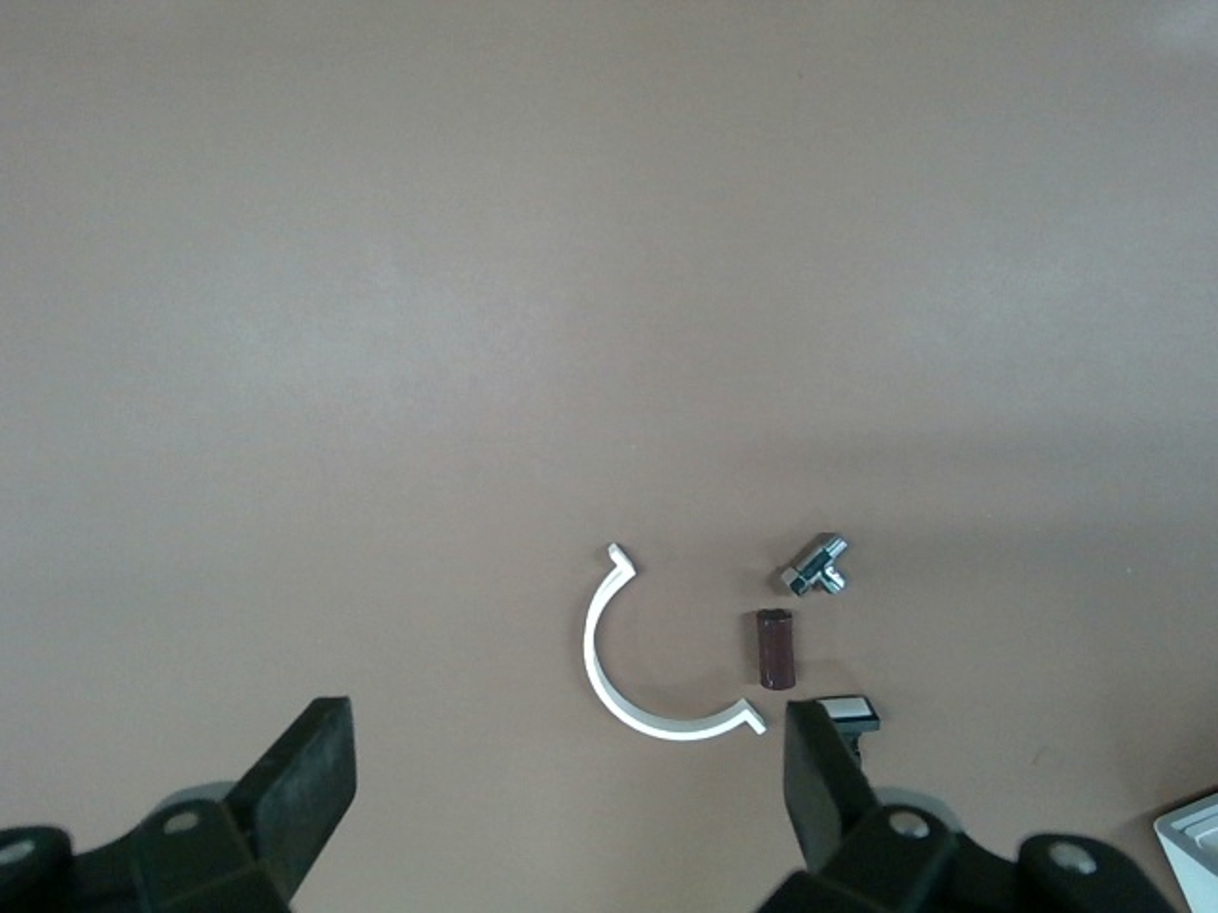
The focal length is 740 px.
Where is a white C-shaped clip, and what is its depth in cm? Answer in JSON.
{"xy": [678, 731], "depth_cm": 61.9}
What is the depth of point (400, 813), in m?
0.65
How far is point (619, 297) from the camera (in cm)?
59.5
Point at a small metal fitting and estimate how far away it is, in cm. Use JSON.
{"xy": [813, 571], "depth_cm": 59.8}
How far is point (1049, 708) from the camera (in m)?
0.63
